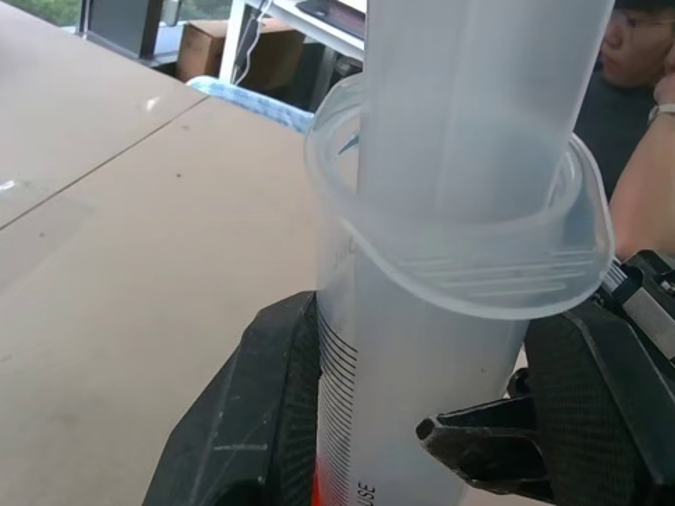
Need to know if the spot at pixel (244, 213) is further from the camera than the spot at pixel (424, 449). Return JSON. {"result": true}
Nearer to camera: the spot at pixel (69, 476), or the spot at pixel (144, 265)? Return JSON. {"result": "spot at pixel (69, 476)"}
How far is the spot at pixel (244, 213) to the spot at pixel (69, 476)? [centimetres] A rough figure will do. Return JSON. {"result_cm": 22}
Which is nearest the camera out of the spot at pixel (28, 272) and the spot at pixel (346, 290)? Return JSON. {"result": "spot at pixel (346, 290)"}
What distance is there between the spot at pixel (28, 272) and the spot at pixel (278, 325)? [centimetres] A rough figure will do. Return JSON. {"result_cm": 24}
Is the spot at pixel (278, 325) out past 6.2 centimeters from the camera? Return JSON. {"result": true}
